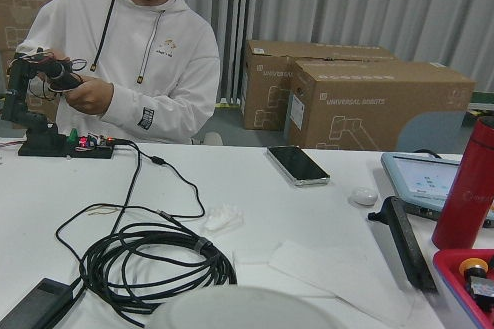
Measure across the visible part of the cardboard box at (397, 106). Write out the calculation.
Actual size ≈ 98.3 cm
Opposite edges: (290, 106), (467, 106)
Size in the image = 467 - 290 = 177 px
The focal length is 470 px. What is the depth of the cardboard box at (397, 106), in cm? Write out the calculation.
Depth = focal length · actual size / size in the image = 470 · 98.3 / 177 = 261.0 cm
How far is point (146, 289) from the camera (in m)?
0.664
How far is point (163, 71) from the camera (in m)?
1.308
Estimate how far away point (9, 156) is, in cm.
99.6
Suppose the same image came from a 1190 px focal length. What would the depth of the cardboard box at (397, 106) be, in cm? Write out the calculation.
Depth = focal length · actual size / size in the image = 1190 · 98.3 / 177 = 660.9 cm
